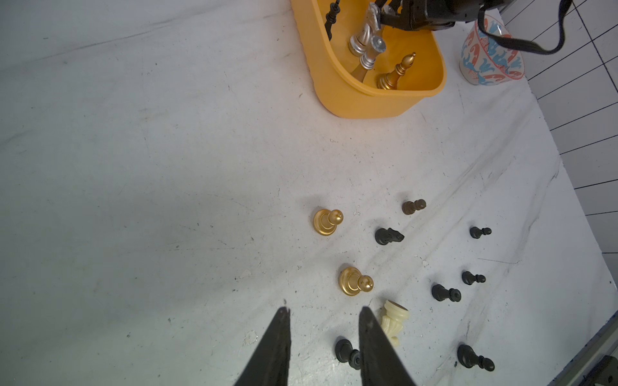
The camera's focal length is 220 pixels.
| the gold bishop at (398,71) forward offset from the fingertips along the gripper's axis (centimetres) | 24.8 |
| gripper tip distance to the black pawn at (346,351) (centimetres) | 12.7 |
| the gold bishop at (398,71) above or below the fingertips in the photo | above |
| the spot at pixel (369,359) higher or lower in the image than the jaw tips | lower |
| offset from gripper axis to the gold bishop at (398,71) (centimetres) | right by 9.9, up by 9.3 |
